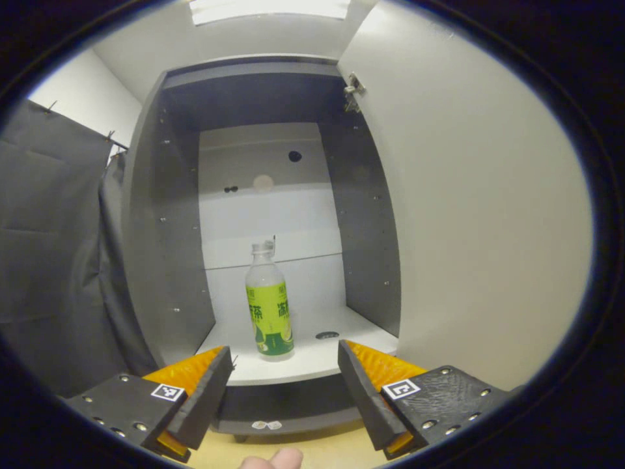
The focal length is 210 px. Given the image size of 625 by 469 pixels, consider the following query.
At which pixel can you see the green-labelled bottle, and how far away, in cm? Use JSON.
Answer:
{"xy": [269, 302], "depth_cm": 29.1}

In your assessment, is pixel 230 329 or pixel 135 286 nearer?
pixel 135 286

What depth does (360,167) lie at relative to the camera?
39.8cm

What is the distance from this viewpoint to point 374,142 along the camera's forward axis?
0.303m

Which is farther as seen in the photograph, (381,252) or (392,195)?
(381,252)

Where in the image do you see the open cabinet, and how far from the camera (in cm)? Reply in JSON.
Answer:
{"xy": [176, 215], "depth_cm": 33.3}

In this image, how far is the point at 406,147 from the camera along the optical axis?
24.2 cm

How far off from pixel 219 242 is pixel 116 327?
2.666 ft

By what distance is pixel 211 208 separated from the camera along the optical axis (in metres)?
0.492

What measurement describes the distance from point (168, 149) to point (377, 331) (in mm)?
579

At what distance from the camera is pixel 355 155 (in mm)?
404

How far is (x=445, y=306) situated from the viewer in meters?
0.205

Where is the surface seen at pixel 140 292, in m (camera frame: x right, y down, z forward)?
(-0.207, 0.083, 0.182)

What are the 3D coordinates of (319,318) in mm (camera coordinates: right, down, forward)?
(24, 239, 486)

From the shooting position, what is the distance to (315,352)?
1.050 feet

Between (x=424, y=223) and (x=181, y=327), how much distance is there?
1.353 ft

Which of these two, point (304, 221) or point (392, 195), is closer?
point (392, 195)

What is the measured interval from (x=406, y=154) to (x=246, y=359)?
44.9cm

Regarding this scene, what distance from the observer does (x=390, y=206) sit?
320mm
